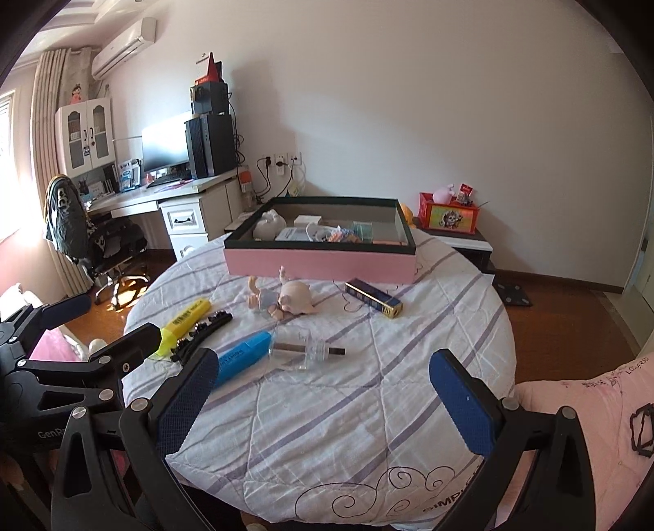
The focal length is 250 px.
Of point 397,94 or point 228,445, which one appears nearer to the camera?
point 228,445

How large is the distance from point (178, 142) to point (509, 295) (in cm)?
245.7

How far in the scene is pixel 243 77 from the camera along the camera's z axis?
3.813ft

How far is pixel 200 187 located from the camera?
1.070 meters

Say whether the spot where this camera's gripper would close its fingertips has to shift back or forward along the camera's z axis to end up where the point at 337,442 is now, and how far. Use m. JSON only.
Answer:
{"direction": "forward", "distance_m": 0.035}

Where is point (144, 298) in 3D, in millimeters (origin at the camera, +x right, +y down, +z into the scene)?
(-285, 31, 331)

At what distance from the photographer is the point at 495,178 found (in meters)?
1.223

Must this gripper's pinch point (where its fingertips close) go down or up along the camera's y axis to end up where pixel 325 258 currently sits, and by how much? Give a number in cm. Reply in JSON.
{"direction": "up", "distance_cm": 6.5}

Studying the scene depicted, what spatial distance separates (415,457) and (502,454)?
142 millimetres

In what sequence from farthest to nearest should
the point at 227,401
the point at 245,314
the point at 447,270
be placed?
1. the point at 447,270
2. the point at 245,314
3. the point at 227,401

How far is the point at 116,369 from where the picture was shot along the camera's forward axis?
0.274ft

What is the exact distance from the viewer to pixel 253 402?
198 millimetres

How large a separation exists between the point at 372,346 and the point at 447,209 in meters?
1.238

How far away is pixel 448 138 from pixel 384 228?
1164mm

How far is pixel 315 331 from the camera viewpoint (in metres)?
0.278

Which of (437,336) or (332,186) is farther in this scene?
(332,186)

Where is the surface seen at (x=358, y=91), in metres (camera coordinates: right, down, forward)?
(0.208, -1.080, 1.140)

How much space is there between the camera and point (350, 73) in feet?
3.552

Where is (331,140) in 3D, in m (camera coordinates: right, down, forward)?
(0.054, -0.825, 1.332)

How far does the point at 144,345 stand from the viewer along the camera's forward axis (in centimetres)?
11.1

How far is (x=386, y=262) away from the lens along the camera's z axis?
333 mm

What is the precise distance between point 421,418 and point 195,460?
0.624 feet

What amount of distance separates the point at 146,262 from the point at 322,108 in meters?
2.001

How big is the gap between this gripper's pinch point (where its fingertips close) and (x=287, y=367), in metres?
0.121

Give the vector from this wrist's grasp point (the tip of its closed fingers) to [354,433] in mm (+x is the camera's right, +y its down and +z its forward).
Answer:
(24, 85, 41)

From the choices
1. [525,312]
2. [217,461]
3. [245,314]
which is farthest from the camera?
[525,312]

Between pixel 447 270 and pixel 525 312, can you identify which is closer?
pixel 447 270
